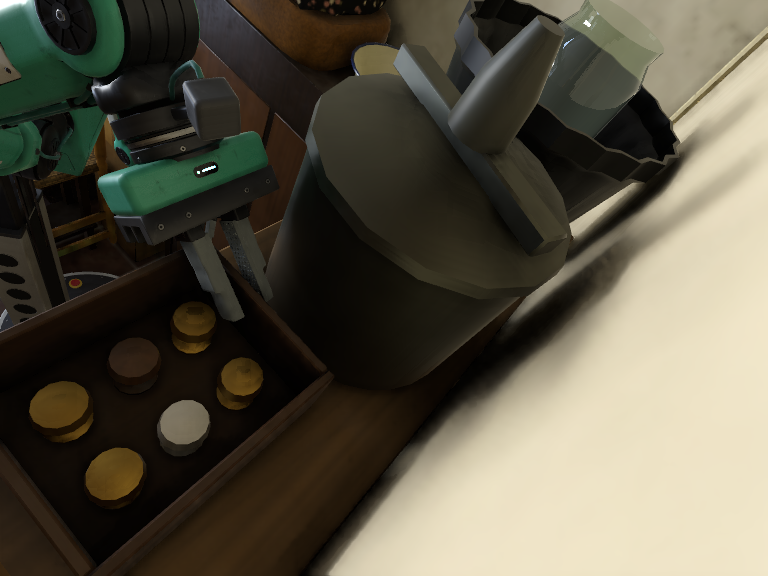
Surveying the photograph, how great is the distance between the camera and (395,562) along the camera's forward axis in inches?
7.98

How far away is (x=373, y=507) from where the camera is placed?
0.328 meters

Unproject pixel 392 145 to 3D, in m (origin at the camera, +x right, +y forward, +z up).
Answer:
(0.006, 0.308, 0.098)

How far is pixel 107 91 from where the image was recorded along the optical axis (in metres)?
0.275

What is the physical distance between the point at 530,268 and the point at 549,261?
2.5 cm

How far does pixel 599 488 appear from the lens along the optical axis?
0.405 ft

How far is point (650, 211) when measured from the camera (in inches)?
15.53

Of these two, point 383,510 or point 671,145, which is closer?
point 383,510

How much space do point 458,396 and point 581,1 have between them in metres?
1.050

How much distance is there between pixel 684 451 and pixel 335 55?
1.278 meters

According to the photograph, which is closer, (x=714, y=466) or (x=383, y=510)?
(x=714, y=466)

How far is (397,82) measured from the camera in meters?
0.376

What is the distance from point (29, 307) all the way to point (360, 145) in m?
1.709

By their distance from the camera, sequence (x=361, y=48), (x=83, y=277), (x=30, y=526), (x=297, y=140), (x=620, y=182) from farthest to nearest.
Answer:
(x=83, y=277) → (x=297, y=140) → (x=361, y=48) → (x=620, y=182) → (x=30, y=526)

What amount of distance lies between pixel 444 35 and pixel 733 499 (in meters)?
1.394

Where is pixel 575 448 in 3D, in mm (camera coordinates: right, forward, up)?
(66, 153, -55)

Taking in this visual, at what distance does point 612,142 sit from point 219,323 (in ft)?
1.773

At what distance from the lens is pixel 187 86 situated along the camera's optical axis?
0.775 ft

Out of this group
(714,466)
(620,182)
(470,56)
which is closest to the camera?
(714,466)

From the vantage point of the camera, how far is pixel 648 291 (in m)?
0.225

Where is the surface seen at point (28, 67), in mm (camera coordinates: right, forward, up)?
(-230, 289, 143)

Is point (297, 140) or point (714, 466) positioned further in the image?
point (297, 140)

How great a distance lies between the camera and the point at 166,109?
282 millimetres
